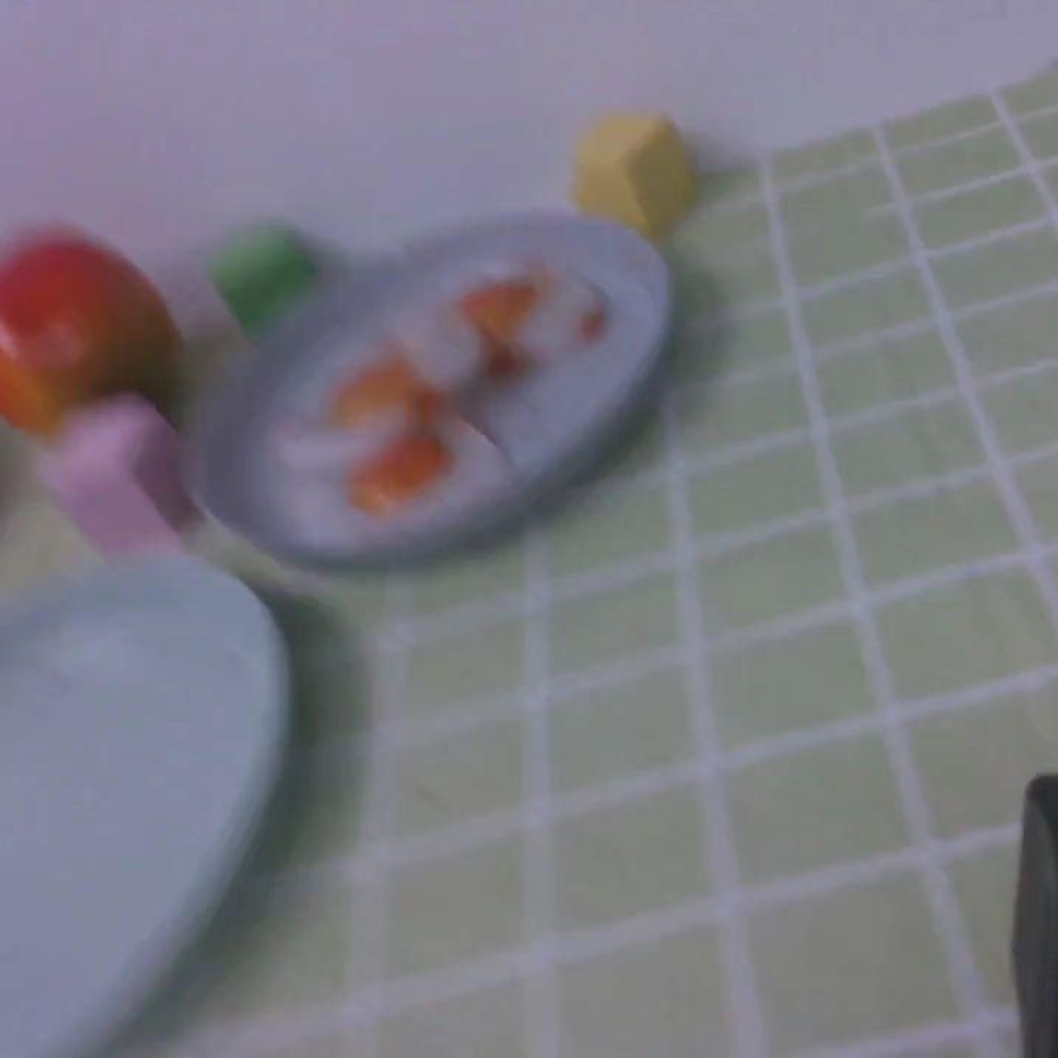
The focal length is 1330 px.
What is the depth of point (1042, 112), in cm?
51.7
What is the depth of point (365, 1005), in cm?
31.4
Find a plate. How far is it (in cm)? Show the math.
Location: (565, 409)
Edges: (206, 511), (667, 280)
Apparent span = √((667 - 206)² + (511 - 280)²) = 516 px
True span ≈ 17.9 cm
Depth = focal length · true span / apparent span = 1330 · 17.9 / 516 = 46.1 cm
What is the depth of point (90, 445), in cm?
47.3
